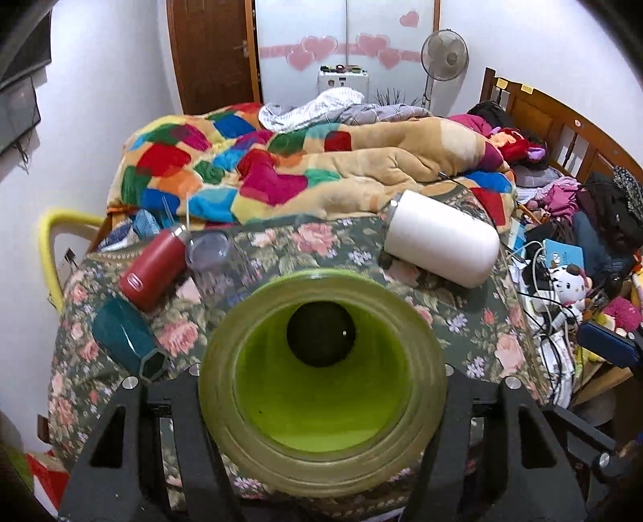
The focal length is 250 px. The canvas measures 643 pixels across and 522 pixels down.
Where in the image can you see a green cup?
[322,386]

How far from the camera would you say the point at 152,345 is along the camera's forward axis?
8.24 inches

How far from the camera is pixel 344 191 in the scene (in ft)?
1.797

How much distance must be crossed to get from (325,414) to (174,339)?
26.2cm

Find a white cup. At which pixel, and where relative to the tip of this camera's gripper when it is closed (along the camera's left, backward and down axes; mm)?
(442, 239), offset (-133, -120, -56)

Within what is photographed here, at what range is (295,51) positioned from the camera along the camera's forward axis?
145.5 centimetres

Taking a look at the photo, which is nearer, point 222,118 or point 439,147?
point 439,147

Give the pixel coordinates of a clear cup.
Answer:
[209, 251]

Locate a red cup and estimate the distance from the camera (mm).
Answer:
(155, 265), 268 mm

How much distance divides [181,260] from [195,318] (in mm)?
83

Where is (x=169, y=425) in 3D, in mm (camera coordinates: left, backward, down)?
(169, -188, 185)

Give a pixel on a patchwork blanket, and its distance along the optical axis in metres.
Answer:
(281, 169), 0.636 metres

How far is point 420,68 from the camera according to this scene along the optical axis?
1.572 metres

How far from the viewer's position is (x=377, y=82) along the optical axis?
1.691 metres

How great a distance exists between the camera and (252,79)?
1556mm

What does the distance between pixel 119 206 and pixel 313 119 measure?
0.736 meters

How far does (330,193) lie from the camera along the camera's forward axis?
537 millimetres

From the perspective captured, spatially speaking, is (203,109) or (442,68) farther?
(203,109)

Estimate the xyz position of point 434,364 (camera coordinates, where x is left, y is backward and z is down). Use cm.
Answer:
(-3.9, -7.3, 3.7)

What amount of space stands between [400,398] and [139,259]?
0.336 m

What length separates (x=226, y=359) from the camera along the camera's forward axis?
0.236 ft

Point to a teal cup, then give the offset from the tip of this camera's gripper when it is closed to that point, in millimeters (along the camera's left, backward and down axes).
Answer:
(125, 337), offset (212, -62, 51)

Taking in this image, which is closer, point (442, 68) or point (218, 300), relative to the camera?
point (218, 300)
